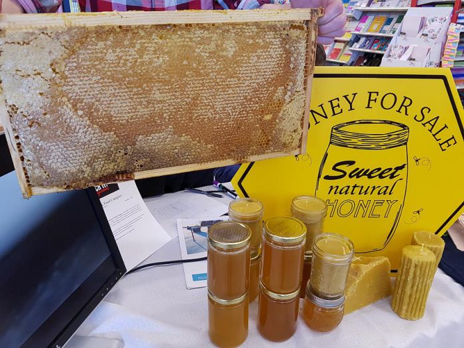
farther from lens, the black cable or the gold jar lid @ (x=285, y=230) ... the black cable
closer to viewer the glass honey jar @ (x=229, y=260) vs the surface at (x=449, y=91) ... the glass honey jar @ (x=229, y=260)
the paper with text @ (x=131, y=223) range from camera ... 94.8 cm
